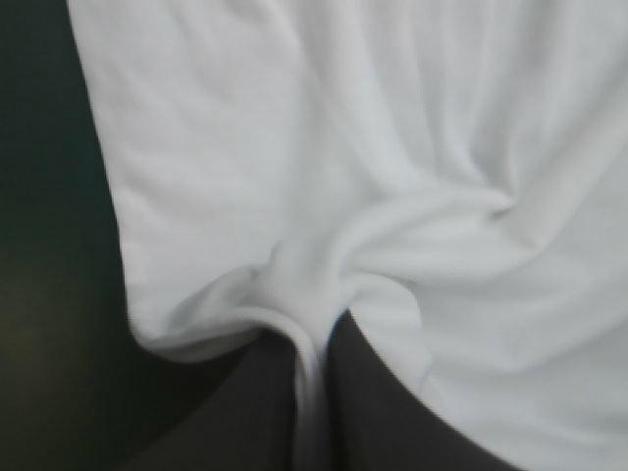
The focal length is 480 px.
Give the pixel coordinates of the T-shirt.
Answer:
(344,148)

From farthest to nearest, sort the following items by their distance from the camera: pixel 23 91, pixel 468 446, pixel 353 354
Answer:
1. pixel 23 91
2. pixel 353 354
3. pixel 468 446

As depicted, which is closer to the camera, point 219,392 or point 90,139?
point 219,392

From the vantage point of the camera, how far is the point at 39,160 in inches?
7.13

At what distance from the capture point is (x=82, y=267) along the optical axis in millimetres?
182

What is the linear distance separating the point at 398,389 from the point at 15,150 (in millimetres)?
166

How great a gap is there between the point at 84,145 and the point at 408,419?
15.9 centimetres

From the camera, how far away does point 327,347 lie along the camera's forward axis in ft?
0.32

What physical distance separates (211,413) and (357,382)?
2.4cm

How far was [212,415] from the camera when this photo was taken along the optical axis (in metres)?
0.07

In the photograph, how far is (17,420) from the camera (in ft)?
0.58

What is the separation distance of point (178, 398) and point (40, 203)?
3.49 inches

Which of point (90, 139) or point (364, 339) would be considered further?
point (90, 139)

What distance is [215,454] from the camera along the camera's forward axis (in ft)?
0.20

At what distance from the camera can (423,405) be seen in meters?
0.07

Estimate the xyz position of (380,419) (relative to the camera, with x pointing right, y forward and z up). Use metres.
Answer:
(0.010, 0.071, -0.030)

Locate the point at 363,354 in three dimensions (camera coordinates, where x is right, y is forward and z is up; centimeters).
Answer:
(1.0, 9.2, -2.7)

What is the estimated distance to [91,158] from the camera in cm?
18.2
